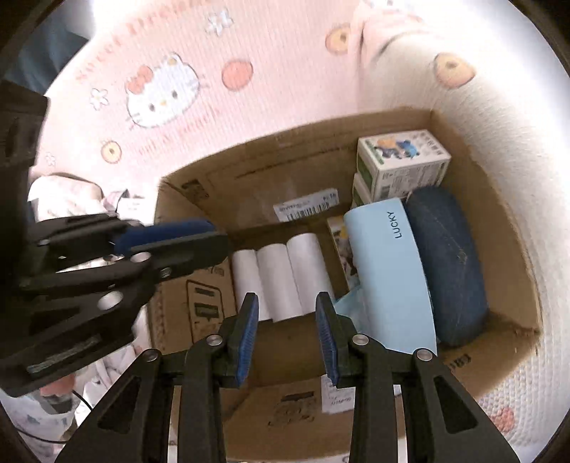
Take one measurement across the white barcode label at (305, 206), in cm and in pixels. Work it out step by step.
Physical span ≈ 8.3 cm
Endpoints: (276, 215), (338, 196)
Span in pixels = √((338 - 276)² + (215 - 196)²) = 65 px
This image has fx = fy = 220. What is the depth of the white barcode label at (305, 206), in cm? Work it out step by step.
Distance = focal length × physical span / span in pixels = 220 × 8.3 / 65 = 28.1 cm
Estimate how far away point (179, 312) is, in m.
0.153
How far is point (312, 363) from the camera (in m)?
0.257
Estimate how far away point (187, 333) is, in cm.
15.3
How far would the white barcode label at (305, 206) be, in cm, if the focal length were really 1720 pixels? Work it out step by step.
Distance = focal length × physical span / span in pixels = 1720 × 8.3 / 65 = 219.6 cm
